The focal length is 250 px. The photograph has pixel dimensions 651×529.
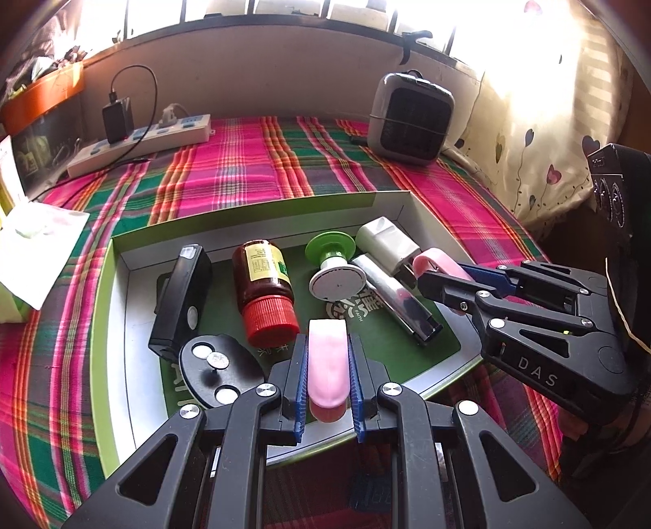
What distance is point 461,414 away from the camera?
0.06m

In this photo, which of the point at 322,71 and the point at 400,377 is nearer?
the point at 400,377

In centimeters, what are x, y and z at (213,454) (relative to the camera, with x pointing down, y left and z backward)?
(5.7, 3.6, -6.0)

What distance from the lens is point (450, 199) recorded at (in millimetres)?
294

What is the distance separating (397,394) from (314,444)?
6.3 centimetres

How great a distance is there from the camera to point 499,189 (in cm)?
43.9

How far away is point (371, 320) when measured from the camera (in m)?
0.16

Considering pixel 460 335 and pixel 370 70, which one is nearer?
pixel 460 335

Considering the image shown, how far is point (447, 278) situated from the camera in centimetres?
13.5

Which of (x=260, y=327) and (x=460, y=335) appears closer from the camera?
(x=260, y=327)

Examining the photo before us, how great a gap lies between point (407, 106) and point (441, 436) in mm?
355

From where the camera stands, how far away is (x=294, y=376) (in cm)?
8.5

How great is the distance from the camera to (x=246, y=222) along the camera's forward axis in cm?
16.5

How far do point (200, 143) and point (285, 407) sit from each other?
363 millimetres

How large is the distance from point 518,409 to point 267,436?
0.604ft

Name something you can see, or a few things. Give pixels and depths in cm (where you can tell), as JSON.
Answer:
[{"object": "black charger", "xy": [118, 121]}, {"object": "silver bar", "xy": [394, 301], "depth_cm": 15.8}, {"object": "grey fan heater", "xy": [411, 118], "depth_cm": 27.9}, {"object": "shallow green-lined box", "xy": [265, 212], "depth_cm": 16.5}, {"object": "white paper packet", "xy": [36, 252]}, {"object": "red cap", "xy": [271, 321], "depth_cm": 11.4}]

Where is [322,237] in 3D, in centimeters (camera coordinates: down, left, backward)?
(-2.4, 0.1, -15.4)

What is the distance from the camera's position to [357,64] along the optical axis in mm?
361
